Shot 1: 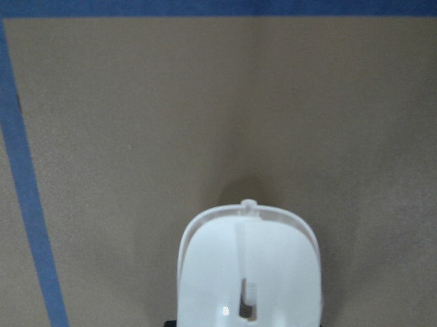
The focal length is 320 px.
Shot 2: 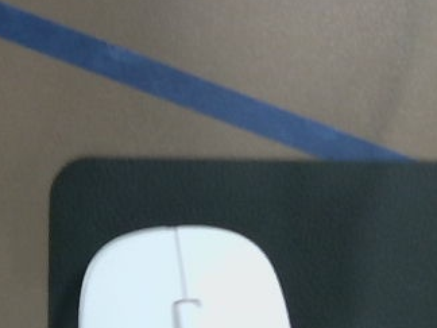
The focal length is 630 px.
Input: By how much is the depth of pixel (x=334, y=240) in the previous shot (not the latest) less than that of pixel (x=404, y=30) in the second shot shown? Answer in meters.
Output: 0.046m.
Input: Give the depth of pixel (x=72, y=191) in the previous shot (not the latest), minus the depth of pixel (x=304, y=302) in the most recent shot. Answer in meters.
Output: -0.043m.
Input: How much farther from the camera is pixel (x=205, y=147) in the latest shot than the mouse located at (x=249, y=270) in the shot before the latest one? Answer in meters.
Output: 0.061m.
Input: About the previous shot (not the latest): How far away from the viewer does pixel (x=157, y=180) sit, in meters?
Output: ~0.145m.
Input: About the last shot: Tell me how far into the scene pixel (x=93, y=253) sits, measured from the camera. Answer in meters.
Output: ~0.183m.
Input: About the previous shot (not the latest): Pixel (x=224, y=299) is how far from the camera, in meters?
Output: ~0.133m.
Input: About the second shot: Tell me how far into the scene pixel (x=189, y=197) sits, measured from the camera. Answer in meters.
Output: ~0.188m.
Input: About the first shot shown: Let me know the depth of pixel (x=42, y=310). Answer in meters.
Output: ~0.173m.
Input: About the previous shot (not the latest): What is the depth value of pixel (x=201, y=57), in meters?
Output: ~0.124m.
